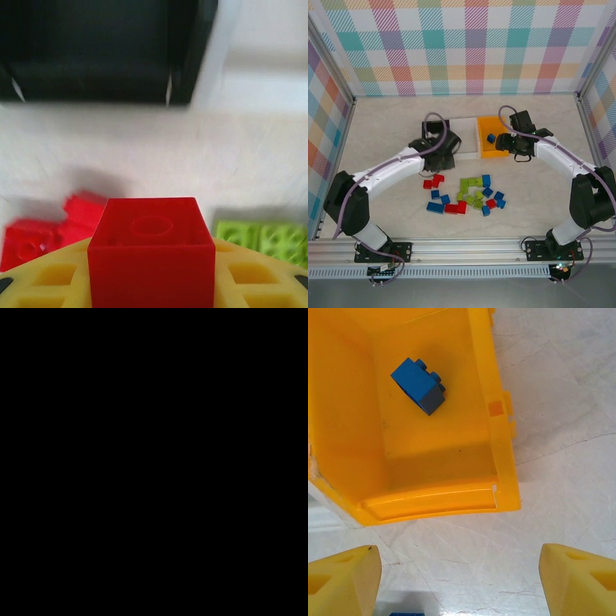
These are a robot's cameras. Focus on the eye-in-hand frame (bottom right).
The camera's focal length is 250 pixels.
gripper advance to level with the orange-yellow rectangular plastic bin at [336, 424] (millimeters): 89
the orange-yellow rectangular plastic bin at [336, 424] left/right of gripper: left
